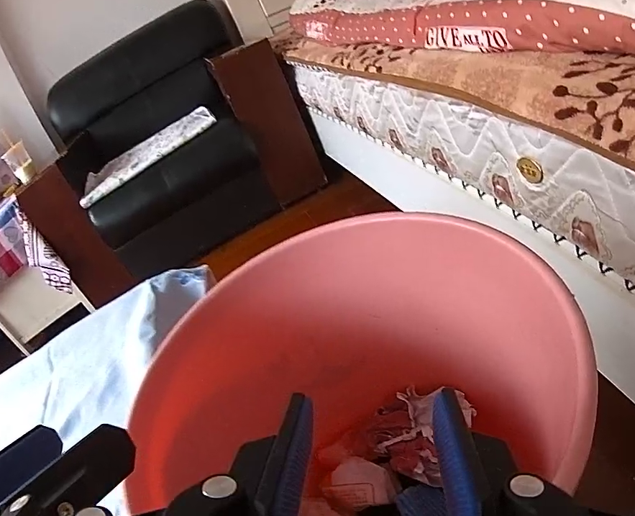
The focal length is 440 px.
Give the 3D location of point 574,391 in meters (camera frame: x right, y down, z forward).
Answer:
(0.089, 0.046, 0.130)

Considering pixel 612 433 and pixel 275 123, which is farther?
pixel 275 123

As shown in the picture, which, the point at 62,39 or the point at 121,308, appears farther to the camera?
the point at 62,39

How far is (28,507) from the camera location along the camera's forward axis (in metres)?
0.08

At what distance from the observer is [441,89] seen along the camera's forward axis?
0.56m

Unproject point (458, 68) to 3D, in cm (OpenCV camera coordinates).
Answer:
(18.0, -25.5, 53.2)

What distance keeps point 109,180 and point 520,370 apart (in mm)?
1326

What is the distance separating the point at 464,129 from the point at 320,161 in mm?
873

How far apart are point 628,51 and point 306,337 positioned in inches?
16.83

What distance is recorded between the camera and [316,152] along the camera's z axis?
142.4 centimetres

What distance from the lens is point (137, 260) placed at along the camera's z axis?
52.89 inches

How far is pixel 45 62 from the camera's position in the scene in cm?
154.8

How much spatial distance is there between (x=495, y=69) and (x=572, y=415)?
46.8 centimetres

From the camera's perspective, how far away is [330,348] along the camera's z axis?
30.6 cm

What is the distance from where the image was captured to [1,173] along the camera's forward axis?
151.0cm

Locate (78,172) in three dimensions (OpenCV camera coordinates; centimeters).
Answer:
(-79.1, -28.8, 128.8)

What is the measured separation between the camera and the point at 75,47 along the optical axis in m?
1.57

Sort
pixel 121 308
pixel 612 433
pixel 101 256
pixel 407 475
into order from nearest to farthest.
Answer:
1. pixel 407 475
2. pixel 121 308
3. pixel 612 433
4. pixel 101 256

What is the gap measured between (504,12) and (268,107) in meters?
0.92

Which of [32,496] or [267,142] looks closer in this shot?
[32,496]

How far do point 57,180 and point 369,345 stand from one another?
1.23 metres

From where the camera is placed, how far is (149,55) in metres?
1.55

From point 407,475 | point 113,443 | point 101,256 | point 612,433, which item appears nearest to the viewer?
point 113,443
